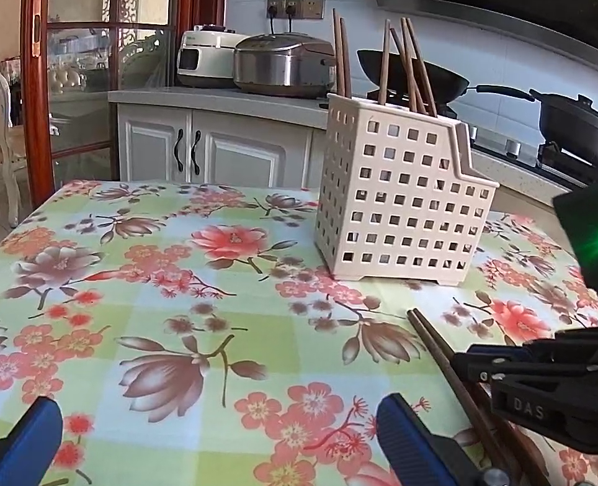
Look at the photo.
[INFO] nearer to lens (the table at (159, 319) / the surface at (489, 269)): the table at (159, 319)
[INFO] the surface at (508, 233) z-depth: 0.561 meters
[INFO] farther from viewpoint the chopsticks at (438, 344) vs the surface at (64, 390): the chopsticks at (438, 344)
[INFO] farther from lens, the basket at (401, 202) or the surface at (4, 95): the surface at (4, 95)
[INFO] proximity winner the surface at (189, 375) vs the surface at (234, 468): the surface at (234, 468)
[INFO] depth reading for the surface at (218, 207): 0.446 meters
